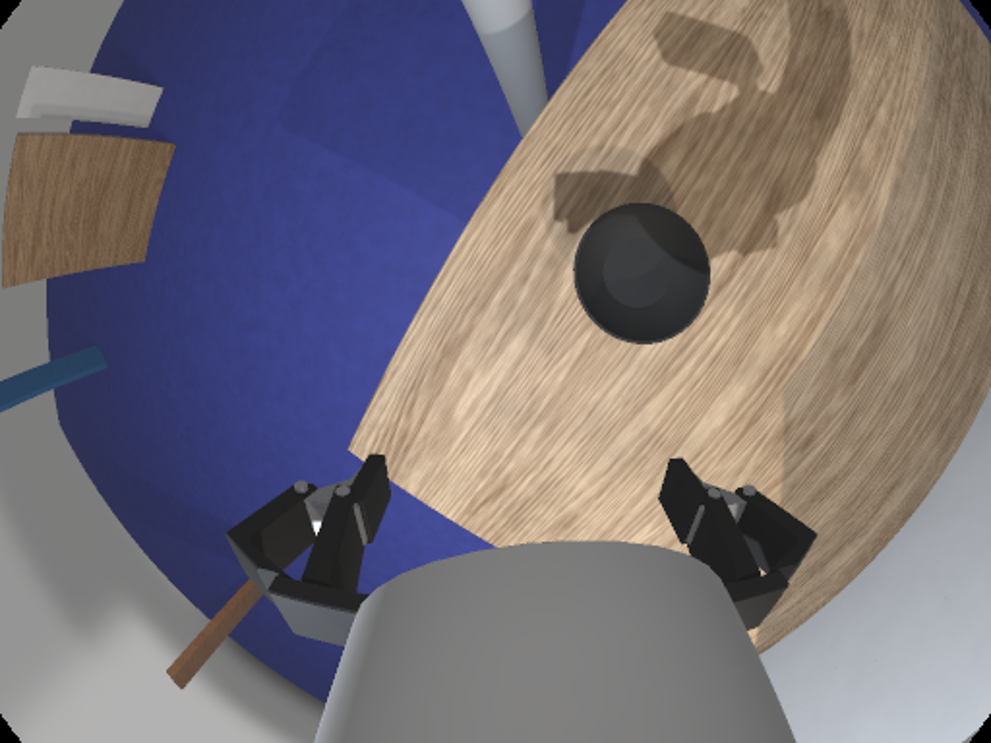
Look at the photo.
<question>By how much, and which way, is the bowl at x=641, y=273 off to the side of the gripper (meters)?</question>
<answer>0.129 to the right</answer>
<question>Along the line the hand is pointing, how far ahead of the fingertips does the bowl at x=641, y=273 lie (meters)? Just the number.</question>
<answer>0.257</answer>
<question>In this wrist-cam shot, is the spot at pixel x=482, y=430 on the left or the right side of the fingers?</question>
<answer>left</answer>
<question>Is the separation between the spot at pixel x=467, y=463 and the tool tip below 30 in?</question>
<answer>Yep</answer>
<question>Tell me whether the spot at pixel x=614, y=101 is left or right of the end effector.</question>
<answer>right</answer>
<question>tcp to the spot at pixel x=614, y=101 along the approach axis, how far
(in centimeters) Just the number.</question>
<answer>27.4</answer>
